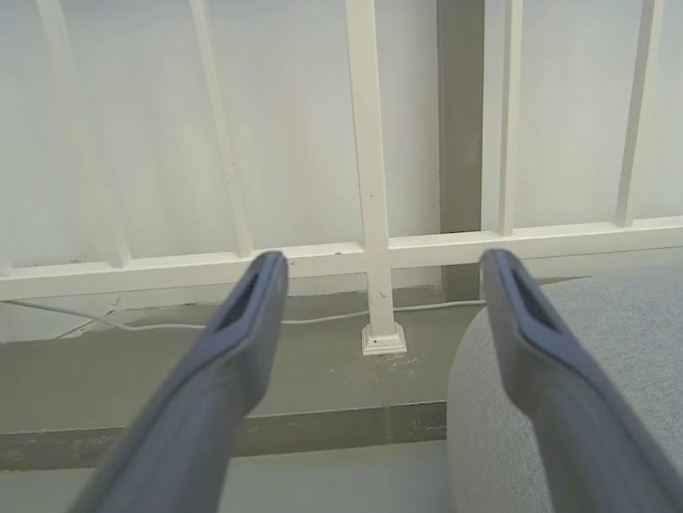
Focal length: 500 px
What's the distance from my viewpoint to the surface at (208, 214)?
a: 101.0 cm
b: 191.5 cm
c: 53.2 cm
a
What's the depth to the surface at (40, 119)?
a: 175.0 cm
b: 92.7 cm
b
Which is closer: the surface at (38, 208), the surface at (399, 481)?
a: the surface at (399, 481)
b: the surface at (38, 208)
a
what depth is the surface at (140, 94) at
a: 135.4 cm
b: 90.8 cm
b
what is distance between the surface at (40, 119) and the surface at (478, 0)
a: 42.1 cm
b: 21.6 cm
c: 82.0 cm
c
please estimate depth for the surface at (478, 0)
a: 77.2 cm
b: 162.0 cm
a
Any idea how far the surface at (399, 481) is from the surface at (208, 214)?
a: 12.1 cm
b: 35.8 cm
c: 61.6 cm
d: 20.8 cm
c
